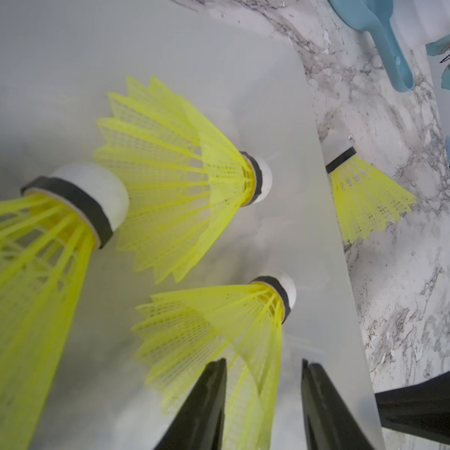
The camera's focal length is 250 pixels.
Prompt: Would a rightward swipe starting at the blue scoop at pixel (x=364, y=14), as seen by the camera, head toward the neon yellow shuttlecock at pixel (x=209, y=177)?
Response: no

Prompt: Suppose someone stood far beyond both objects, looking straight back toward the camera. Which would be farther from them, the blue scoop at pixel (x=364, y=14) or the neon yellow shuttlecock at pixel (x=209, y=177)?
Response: the neon yellow shuttlecock

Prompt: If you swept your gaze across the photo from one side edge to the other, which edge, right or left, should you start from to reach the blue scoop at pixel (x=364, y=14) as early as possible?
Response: right

